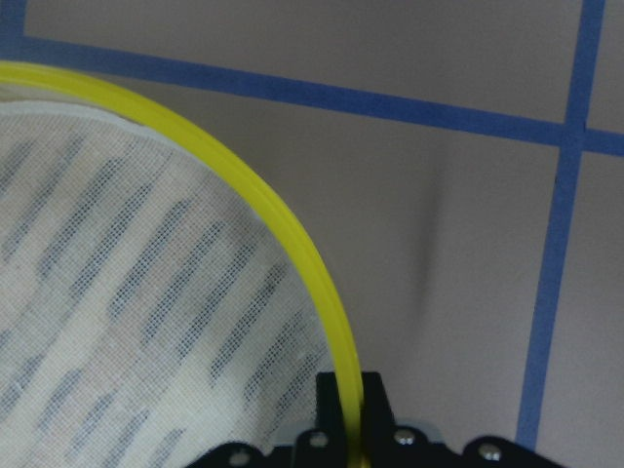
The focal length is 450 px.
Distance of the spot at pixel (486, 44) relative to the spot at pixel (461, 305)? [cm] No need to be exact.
11
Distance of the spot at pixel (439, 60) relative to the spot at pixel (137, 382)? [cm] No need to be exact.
17
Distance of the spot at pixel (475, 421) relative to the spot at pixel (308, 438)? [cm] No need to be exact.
11
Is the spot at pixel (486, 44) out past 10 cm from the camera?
yes
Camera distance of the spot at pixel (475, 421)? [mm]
195
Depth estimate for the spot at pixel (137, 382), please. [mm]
162
